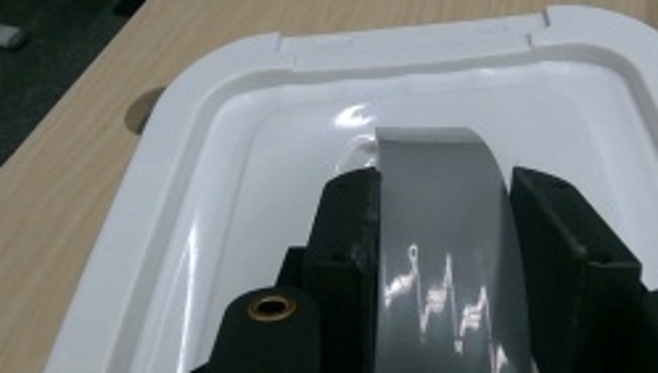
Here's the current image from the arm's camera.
Q: Calculate the distance from the white lid @ (233,162) to the point at (297,152).
A: Approximately 0.020 m
Q: how much behind the point at (482,197) is the point at (302,136)
A: Approximately 0.084 m
Q: Measure how far the point at (302,136) and the point at (331,96) are from each other.
A: Approximately 0.017 m
Q: What's the range from the camera to the white lid @ (233,162)?
A: Approximately 0.180 m
Q: which is deeper the point at (112,19) or the point at (638,59)
A: The point at (112,19)
Q: In the actual world, the point at (482,197) is how far from the point at (638,59)?
A: Approximately 0.097 m
Q: Tell me if the point at (297,152) is beyond 0.09 m from the camera.
A: Yep
